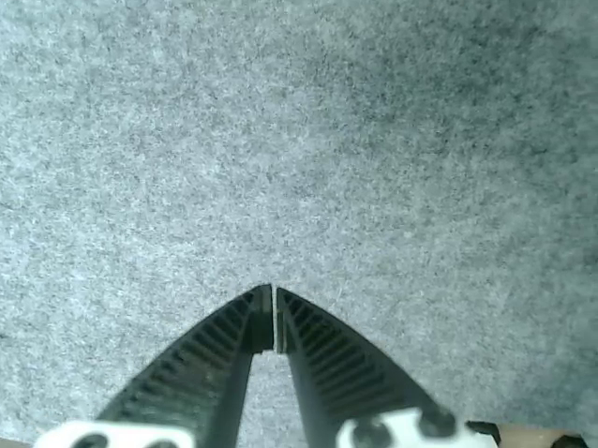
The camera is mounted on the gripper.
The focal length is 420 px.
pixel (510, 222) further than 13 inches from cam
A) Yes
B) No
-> B)
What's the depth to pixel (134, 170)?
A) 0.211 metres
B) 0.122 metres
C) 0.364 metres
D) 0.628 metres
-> A)
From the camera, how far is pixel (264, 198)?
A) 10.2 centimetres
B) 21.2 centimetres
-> B)
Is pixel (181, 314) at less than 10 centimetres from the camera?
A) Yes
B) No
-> B)
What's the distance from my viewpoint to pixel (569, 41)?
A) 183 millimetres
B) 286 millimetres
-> A)
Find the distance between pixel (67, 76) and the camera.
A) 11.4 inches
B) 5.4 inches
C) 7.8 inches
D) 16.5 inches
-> C)
